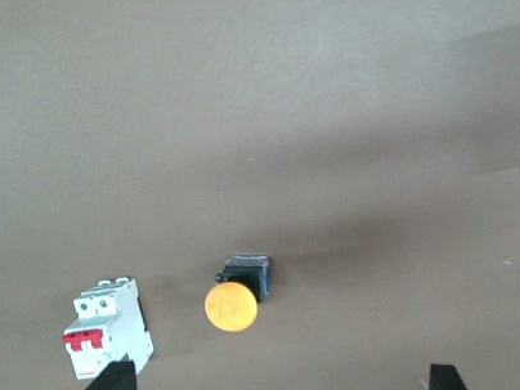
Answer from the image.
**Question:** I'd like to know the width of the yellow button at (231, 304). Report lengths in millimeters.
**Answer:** About 39 millimeters, judging by the image.

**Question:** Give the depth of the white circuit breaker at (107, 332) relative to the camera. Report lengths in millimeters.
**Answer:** It's about 396 millimeters away.

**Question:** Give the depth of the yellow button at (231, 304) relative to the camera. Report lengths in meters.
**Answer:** Estimated at 0.369 meters.

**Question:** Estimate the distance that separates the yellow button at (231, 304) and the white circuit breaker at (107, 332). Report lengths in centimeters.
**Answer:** Around 11.2 centimeters, point to point.

